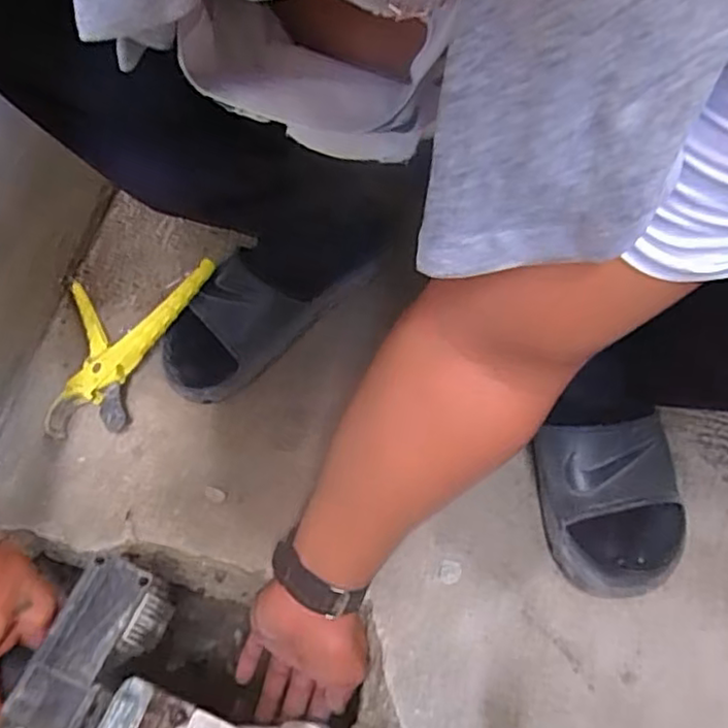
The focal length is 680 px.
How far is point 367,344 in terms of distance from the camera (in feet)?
2.177

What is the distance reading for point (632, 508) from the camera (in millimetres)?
524

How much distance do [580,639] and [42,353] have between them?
539 millimetres

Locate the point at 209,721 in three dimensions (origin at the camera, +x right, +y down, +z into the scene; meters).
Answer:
(-0.095, 0.220, 0.419)

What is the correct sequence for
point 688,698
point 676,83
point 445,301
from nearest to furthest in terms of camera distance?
point 676,83 → point 445,301 → point 688,698

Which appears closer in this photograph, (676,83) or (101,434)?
(676,83)

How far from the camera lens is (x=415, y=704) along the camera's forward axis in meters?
0.492

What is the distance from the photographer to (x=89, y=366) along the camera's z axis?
1.990 ft

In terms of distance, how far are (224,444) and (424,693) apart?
0.258m

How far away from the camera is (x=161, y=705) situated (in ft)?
1.383

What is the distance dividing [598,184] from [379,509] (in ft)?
0.862

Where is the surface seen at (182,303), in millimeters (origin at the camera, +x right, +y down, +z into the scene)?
(-168, -56, 619)

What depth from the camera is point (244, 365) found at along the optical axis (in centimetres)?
61.5

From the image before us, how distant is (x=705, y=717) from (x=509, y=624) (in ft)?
0.469

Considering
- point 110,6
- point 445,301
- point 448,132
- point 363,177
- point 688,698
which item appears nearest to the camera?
point 110,6

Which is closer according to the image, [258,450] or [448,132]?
[448,132]

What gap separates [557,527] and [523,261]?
1.061ft

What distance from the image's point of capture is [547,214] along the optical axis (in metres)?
0.245

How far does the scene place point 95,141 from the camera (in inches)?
20.87

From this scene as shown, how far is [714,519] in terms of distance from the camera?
56.9 centimetres

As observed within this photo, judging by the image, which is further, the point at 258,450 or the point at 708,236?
the point at 258,450

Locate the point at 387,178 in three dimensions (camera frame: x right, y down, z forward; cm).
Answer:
(2.3, -18.6, 68.0)

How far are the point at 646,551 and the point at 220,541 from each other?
0.334 metres
